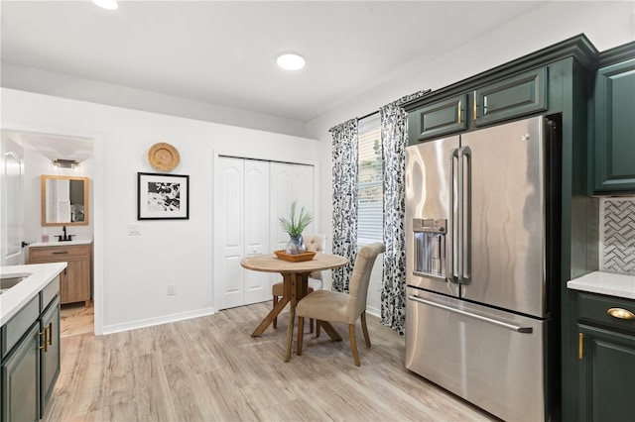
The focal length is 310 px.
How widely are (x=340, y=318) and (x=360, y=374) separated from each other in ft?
1.47

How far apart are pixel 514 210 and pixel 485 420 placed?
4.33 ft

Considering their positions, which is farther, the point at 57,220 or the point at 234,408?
the point at 57,220

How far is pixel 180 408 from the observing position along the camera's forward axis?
79.8 inches

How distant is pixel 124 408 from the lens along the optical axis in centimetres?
203

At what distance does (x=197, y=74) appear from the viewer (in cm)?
343

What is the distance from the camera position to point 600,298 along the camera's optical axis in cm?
159

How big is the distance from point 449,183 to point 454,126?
0.43 m

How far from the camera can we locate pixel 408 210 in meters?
2.41

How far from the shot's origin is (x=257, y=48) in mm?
2854

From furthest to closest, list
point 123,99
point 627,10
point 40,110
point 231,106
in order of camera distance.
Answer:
1. point 231,106
2. point 123,99
3. point 40,110
4. point 627,10

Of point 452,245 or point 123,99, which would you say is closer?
point 452,245

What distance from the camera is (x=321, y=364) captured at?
2.62 m

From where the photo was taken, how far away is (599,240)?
199 centimetres

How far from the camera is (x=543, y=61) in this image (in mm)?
1770

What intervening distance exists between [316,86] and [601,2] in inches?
101

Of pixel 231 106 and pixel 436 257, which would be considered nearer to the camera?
pixel 436 257

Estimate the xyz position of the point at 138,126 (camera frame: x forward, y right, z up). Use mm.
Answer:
(3475, -2016, 955)

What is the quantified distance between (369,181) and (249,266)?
191cm

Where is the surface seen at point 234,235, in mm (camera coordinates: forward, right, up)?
(4164, -1118, -328)

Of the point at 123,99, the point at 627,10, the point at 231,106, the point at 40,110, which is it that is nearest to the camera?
the point at 627,10

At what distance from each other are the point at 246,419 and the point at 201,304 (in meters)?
2.18

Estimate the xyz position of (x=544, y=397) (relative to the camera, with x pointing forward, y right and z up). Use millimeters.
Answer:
(1712, 1258, -1037)
